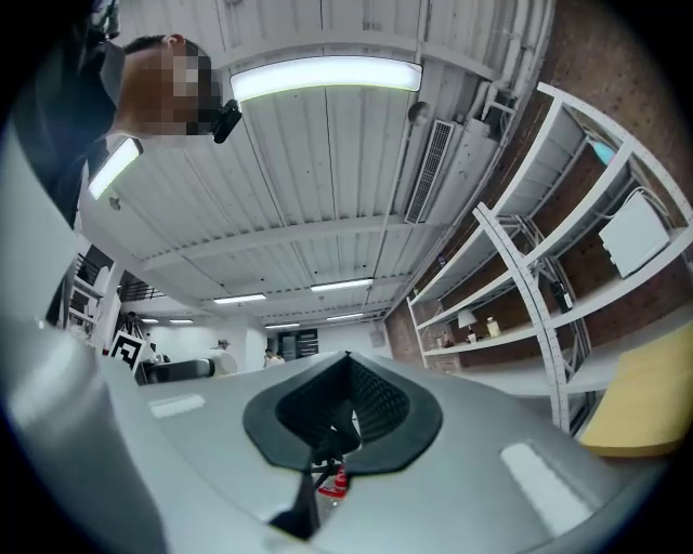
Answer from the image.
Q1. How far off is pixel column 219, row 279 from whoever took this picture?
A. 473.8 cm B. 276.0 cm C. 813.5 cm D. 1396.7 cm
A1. B.

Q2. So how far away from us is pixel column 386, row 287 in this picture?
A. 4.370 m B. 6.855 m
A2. A.

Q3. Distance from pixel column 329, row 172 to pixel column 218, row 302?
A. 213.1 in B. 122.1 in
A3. B.

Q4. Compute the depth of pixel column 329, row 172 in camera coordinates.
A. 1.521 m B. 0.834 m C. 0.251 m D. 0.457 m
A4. A.

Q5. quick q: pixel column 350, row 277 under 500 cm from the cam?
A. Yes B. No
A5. A.

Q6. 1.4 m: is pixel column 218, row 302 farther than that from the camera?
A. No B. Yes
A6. B.

